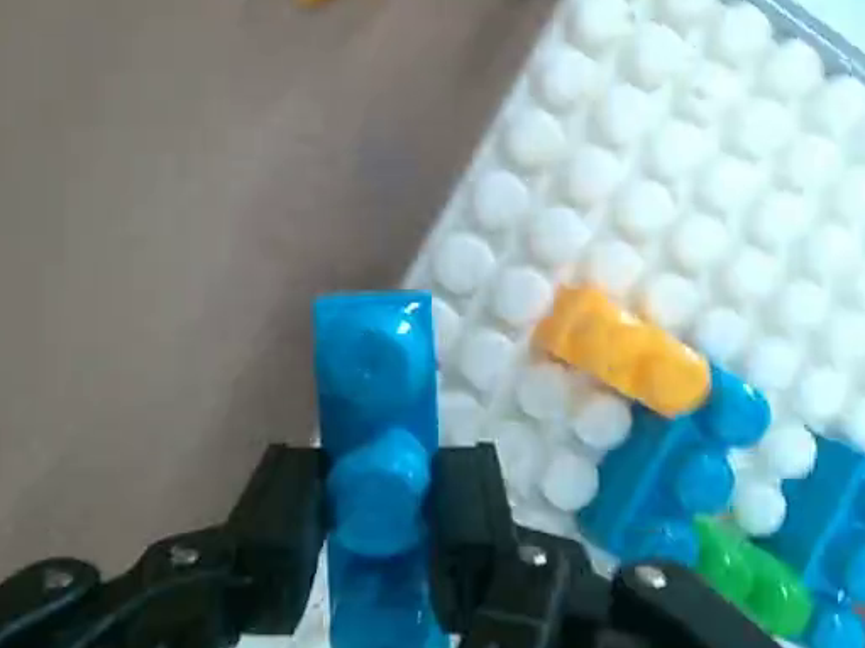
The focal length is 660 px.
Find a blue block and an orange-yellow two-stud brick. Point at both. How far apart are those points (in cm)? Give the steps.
Blue block: at (667, 474), depth ≈ 27.7 cm
Orange-yellow two-stud brick: at (584, 330), depth ≈ 26.9 cm
Gap in the image plane ≈ 7.2 cm
Depth gap = 27.7 - 26.9 = 0.8 cm
Straight-line distance = √(gap in the image plane² + depth gap²) = √(7.2² + 0.8²) = 7.2 cm
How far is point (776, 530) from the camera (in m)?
0.321
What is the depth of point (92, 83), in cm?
29.8
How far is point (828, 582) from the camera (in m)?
0.291
